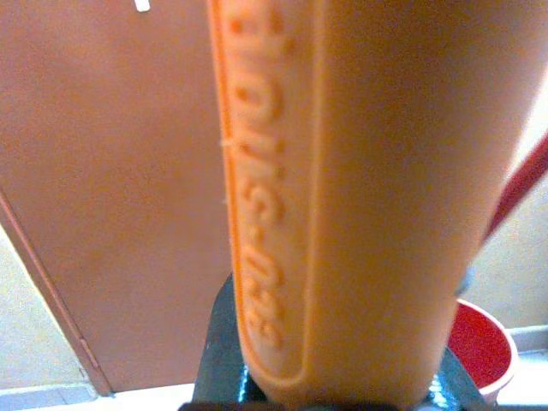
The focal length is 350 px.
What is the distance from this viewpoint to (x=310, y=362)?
64mm

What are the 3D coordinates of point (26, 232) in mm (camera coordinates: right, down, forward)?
(-550, 60, 748)

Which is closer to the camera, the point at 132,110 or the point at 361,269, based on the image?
the point at 361,269

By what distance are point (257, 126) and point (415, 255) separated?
3.1cm

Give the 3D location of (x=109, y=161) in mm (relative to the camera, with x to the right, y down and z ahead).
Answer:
(-332, -85, 672)

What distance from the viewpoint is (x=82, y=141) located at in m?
0.651

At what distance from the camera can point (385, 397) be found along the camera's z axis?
0.212 ft

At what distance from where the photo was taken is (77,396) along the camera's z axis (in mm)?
975

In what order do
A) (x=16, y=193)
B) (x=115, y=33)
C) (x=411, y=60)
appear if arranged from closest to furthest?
(x=411, y=60) → (x=115, y=33) → (x=16, y=193)

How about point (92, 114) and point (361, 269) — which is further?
point (92, 114)

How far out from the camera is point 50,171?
68.0 centimetres

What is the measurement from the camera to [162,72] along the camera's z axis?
596 mm

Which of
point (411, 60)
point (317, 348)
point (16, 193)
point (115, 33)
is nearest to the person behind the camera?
point (411, 60)

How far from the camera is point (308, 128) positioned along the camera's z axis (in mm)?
49

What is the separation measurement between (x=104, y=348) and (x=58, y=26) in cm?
76.4

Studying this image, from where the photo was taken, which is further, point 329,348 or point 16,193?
point 16,193

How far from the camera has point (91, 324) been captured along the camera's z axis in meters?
0.870

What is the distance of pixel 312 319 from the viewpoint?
2.40 inches

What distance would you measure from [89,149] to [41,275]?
0.356m

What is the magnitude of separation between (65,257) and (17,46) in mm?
438

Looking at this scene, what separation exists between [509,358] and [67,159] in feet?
3.038

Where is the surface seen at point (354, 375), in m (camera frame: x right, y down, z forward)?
(0.014, 0.031, 0.063)

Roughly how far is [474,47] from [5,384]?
1.305m
